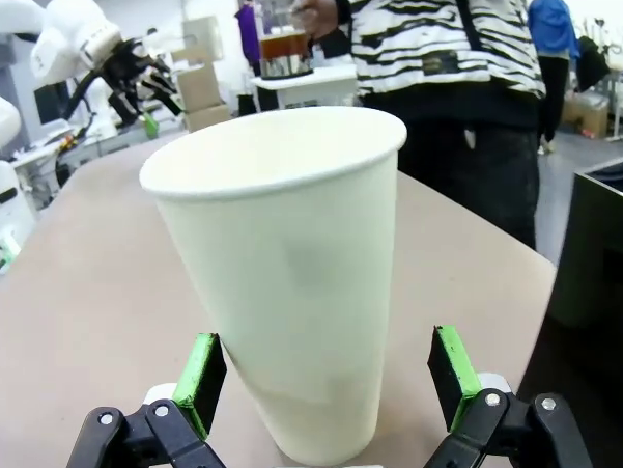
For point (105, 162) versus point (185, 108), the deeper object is point (105, 162).
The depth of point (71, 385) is 242 mm.
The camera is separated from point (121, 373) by 253 mm.
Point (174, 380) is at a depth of 244 mm.
